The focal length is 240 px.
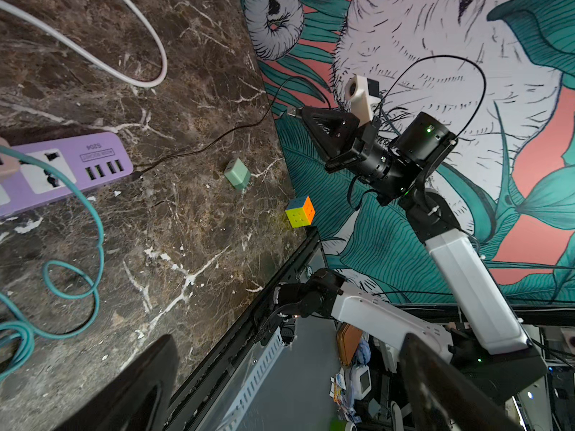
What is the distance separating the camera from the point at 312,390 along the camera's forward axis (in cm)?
63.1

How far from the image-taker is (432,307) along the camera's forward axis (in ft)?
2.390

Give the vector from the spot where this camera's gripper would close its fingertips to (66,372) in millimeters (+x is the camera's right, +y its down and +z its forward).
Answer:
(-215, 95, 142)

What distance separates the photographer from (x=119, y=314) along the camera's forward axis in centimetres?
28.4

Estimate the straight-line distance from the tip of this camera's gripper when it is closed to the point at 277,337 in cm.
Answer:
48.0

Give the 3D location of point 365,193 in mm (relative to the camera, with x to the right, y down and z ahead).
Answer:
(222, -60, 689)

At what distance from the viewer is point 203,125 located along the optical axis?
443 millimetres

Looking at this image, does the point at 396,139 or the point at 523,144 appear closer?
the point at 396,139

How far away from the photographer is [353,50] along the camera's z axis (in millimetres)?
618

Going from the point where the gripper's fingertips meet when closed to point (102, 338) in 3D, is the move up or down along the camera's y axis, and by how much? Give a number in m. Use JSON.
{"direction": "down", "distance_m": 0.078}

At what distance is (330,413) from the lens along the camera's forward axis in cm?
69.4

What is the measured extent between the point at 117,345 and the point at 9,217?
6.32 inches

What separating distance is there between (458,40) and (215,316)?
72.4 cm

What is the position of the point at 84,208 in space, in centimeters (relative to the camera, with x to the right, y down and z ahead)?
(-22.6, -0.8, 26.9)

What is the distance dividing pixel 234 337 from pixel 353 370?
21.66 inches

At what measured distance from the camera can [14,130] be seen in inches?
9.04

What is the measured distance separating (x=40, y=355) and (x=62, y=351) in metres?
0.016

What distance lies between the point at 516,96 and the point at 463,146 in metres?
0.125

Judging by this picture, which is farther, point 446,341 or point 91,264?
point 446,341

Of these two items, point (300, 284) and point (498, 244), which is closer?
point (300, 284)

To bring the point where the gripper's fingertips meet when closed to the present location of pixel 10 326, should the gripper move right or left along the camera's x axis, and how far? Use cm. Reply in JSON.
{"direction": "left", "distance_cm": 23.3}

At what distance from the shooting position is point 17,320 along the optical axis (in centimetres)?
21.6

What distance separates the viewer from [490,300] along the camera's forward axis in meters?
0.334

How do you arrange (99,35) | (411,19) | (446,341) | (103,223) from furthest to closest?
1. (411,19)
2. (446,341)
3. (99,35)
4. (103,223)

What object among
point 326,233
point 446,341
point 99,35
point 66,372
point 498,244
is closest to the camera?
point 66,372

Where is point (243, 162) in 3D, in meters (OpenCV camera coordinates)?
(-0.097, -0.110, 0.533)

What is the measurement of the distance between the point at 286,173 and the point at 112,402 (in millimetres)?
651
